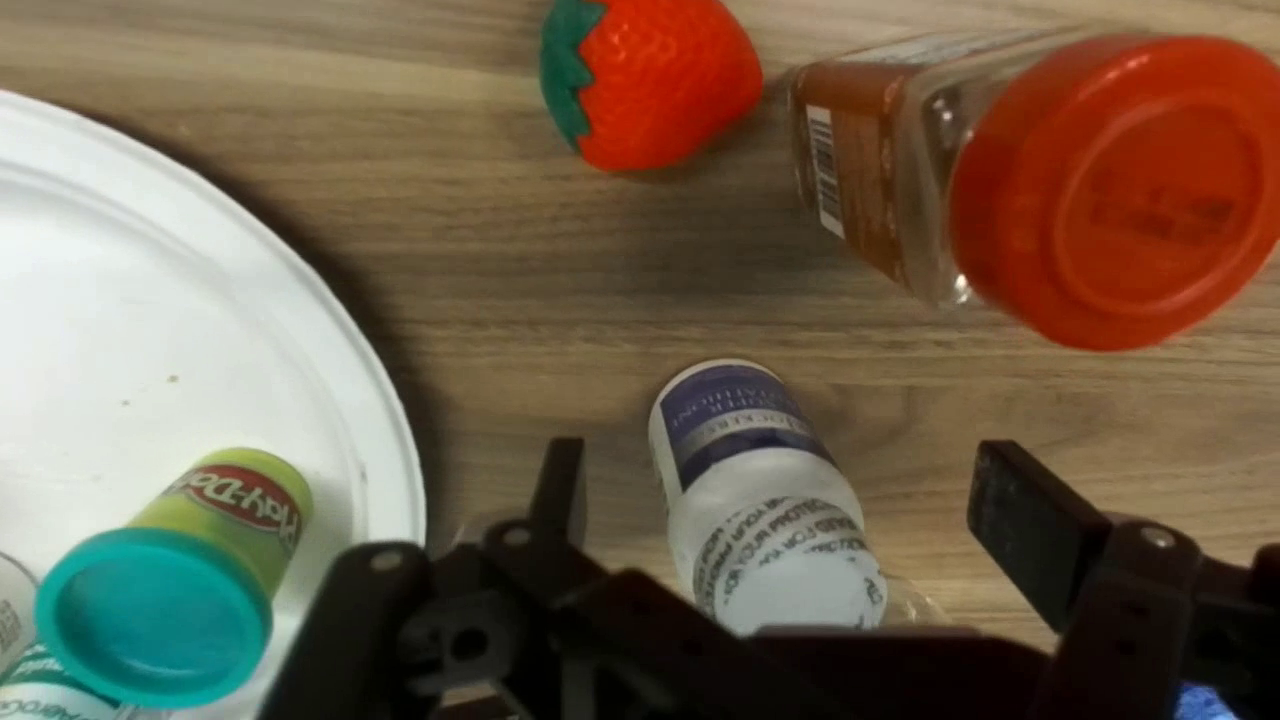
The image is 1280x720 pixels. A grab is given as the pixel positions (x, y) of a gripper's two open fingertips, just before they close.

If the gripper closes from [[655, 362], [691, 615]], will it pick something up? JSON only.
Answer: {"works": false, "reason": "slips"}

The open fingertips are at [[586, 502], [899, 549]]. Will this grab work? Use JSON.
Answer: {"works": true}

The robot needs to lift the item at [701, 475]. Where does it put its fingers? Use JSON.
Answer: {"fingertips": [[619, 473], [899, 499]]}

